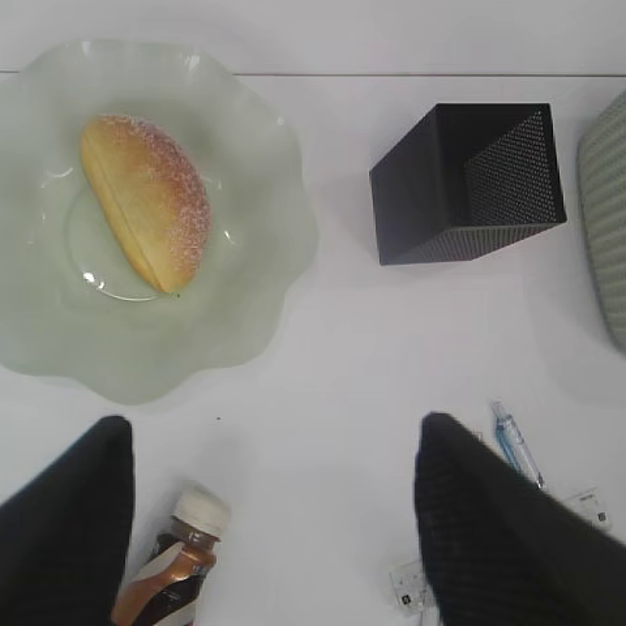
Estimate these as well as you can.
Q1. Is this statement false or true: the plate at pixel (x=21, y=238) is larger than the white cap at pixel (x=201, y=509) in real life?
A1. true

Q2. If told to leave out the wider object, which of the white cap at pixel (x=201, y=509) or the pen holder at pixel (x=467, y=185) would you keep?
A2. the white cap

Q3. Where would you grab the pen holder at pixel (x=467, y=185), its right or left side, to pull it out toward the nearest side edge of the image?
A3. right

